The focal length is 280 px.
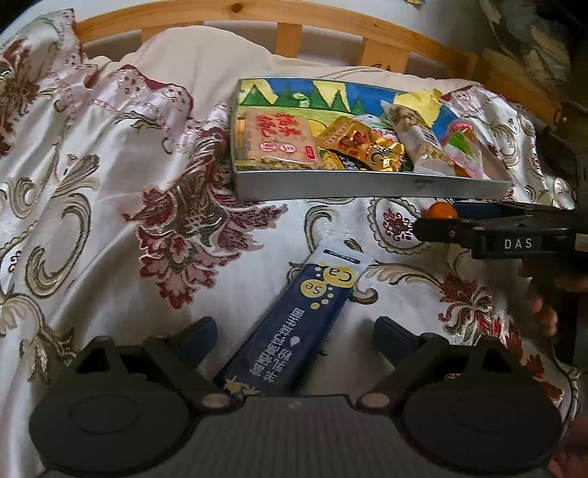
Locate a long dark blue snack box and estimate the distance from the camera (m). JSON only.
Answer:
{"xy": [294, 327], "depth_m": 0.152}

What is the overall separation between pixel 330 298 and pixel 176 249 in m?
0.110

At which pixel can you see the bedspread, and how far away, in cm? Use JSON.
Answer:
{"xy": [110, 220], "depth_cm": 14.8}

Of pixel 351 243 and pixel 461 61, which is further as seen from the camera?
pixel 461 61

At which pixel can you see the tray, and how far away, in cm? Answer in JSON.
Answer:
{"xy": [367, 189], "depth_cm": 25.3}

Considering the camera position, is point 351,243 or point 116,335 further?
point 351,243

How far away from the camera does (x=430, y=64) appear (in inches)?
19.60

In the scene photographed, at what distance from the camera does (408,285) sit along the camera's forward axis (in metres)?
0.182

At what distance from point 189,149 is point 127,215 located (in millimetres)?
151

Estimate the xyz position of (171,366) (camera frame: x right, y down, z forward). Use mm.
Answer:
(-39, 34, 74)

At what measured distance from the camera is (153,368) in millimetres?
74

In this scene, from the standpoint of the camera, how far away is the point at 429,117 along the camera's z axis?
0.394 metres

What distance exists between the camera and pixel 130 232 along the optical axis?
0.135 metres

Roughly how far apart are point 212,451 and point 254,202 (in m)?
0.218

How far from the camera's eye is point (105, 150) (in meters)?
0.174

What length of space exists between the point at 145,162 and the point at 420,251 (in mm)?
257

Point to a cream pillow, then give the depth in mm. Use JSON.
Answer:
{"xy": [206, 55], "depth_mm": 329}

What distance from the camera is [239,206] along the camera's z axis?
0.768 ft

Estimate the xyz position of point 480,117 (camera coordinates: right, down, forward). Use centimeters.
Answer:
(37.0, -27.7, 40.1)

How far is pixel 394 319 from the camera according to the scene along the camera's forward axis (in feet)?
0.541

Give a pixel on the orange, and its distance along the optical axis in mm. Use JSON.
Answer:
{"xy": [441, 211], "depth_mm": 238}

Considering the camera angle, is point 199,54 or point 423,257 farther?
point 199,54
